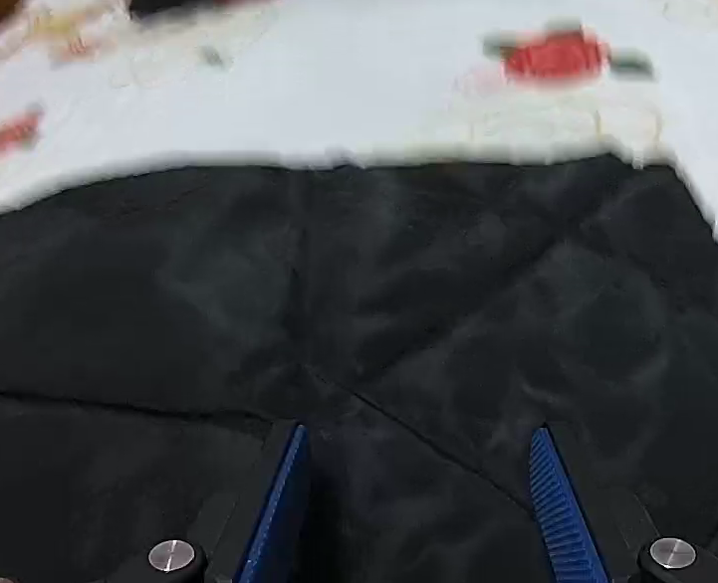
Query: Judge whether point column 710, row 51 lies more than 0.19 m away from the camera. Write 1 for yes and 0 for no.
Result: 1
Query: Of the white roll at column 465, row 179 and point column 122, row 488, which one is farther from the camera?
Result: white roll not visible
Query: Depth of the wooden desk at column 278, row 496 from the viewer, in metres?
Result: not found
